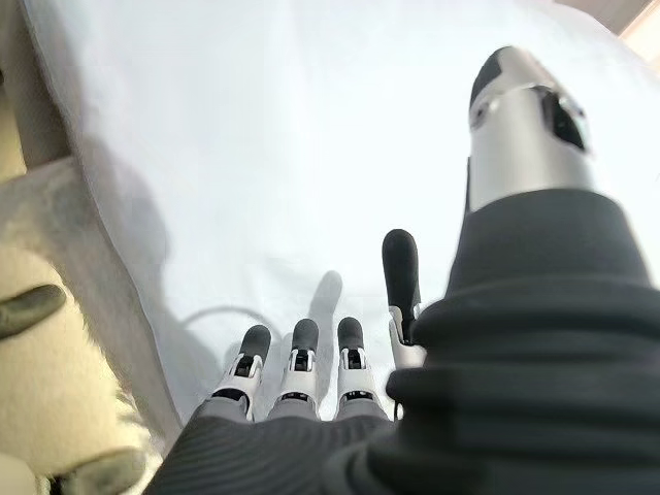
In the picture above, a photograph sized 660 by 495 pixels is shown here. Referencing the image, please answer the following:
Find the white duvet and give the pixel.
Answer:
[258,156]

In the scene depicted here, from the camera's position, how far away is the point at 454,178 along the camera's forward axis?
27.1 cm

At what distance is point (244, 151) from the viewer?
0.248 meters
